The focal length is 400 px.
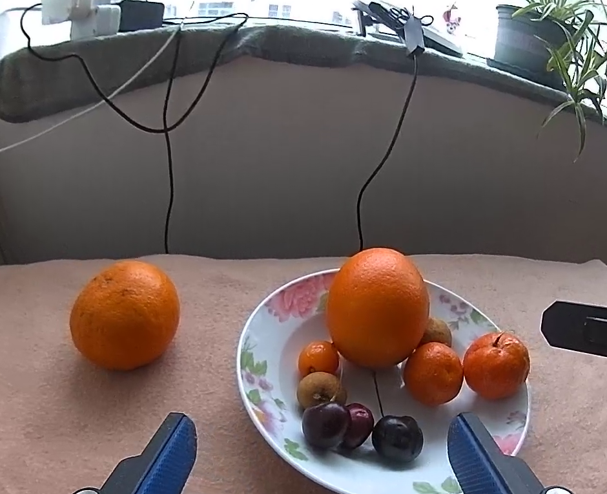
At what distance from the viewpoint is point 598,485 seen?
166 millimetres

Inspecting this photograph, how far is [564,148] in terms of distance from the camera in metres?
0.490

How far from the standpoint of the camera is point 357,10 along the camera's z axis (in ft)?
2.299

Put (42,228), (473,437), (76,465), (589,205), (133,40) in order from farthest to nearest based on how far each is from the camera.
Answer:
(589,205) > (42,228) > (133,40) > (76,465) > (473,437)

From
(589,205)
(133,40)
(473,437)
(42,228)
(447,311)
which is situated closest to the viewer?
(473,437)

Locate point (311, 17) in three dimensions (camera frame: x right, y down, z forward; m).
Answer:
(0.016, -0.709, 1.074)

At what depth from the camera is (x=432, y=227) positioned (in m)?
0.522

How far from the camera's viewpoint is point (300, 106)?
416 mm

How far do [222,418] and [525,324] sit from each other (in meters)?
0.263

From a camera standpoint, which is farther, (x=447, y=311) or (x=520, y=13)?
(x=520, y=13)

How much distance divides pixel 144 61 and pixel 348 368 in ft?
1.182

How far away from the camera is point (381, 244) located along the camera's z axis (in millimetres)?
521

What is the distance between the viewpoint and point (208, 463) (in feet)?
0.598

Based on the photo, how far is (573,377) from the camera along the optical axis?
9.90 inches

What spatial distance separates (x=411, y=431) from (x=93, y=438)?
0.580ft

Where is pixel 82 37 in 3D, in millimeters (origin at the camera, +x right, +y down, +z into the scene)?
(-250, -250, 360)

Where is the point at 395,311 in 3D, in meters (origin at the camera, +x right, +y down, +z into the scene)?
(0.051, 0.035, 0.215)

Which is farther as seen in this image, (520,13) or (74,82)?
(520,13)

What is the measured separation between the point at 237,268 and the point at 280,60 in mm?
227

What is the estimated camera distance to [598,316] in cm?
11.8

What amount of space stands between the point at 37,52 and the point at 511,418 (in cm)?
54.7

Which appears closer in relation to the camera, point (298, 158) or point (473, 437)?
point (473, 437)

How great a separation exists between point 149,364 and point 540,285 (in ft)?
1.211
